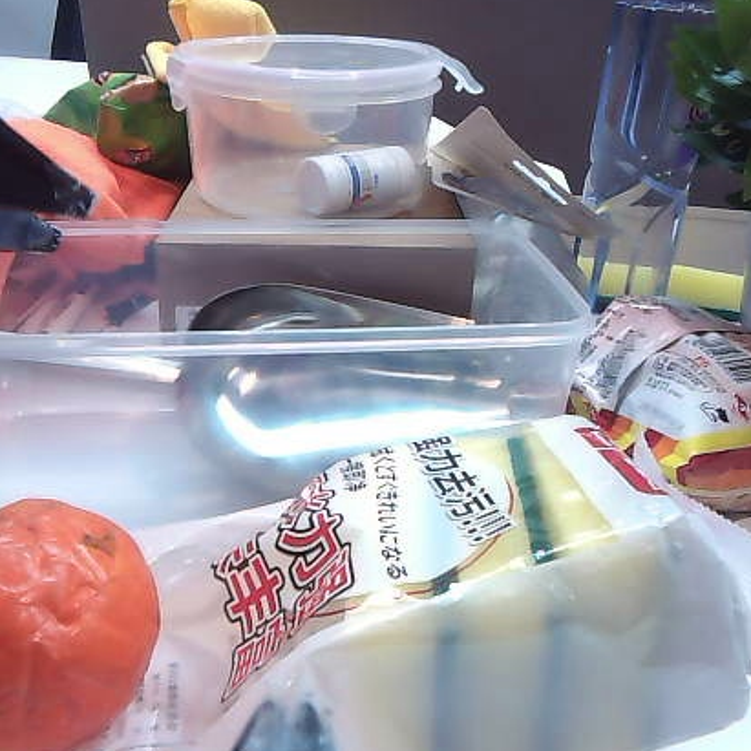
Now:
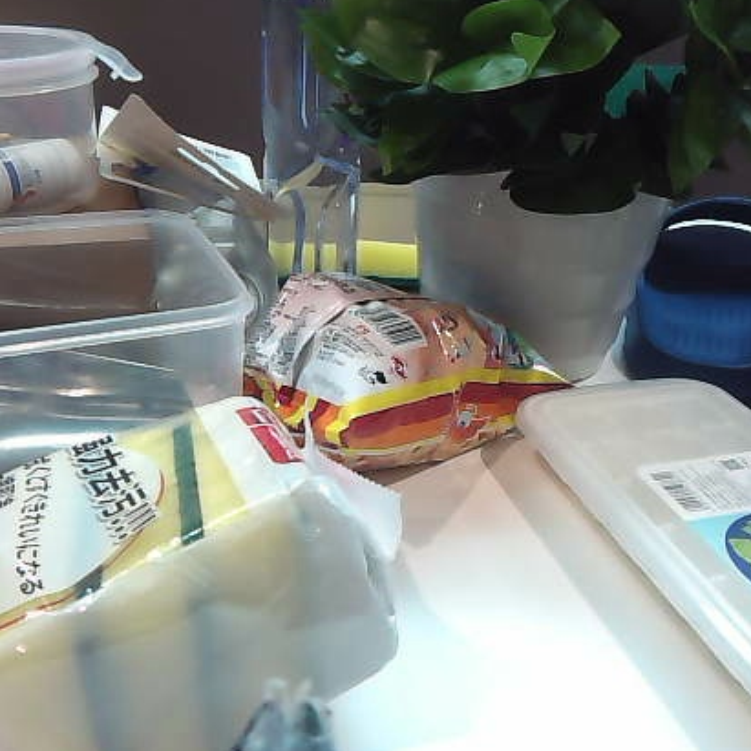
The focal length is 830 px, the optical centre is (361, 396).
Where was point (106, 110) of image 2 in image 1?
[435, 121]
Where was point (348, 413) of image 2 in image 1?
[687, 449]
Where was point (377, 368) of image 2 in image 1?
[719, 404]
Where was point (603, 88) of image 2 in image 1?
out of view
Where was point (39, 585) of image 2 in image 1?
[404, 572]
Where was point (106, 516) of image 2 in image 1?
[456, 515]
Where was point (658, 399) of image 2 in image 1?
out of view
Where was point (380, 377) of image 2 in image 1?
[722, 415]
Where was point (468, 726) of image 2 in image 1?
out of view
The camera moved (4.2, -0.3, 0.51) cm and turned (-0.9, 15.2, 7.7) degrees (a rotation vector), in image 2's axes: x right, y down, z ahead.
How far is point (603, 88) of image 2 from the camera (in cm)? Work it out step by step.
In image 1: out of view, so can't triangulate
Estimated depth: about 34.8 cm
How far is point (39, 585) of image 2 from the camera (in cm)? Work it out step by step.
In image 1: (404, 572)
Lens distortion: small
Without the rotation = (404, 572) rotated by (0.9, -15.2, -7.7) degrees = (205, 569)
Shift in x = 205 - 39 = 166 px
Pixels from centre = 205 - 361 = -156 px
Depth = (focal length * move right - pixels from centre * move ahead) / shift = (830 * 4.2 - (-156) * 0.51) / 166 = (3486 - (-79.56)) / 166 = 3565.56 / 166 = 21.5 cm
